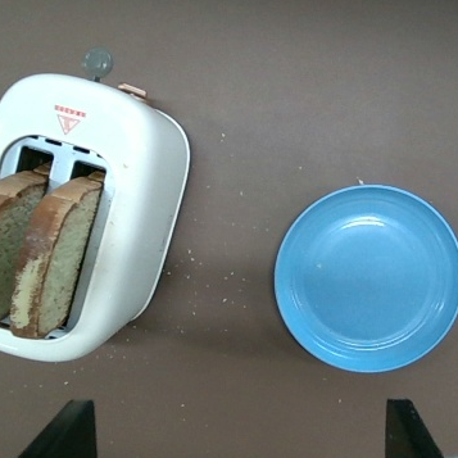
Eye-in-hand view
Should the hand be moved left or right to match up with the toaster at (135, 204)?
Left.
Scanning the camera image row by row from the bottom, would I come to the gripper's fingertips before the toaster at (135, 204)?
Yes.
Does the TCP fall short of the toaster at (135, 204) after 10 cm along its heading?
Yes.
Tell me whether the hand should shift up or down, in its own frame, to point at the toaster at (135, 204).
Up.
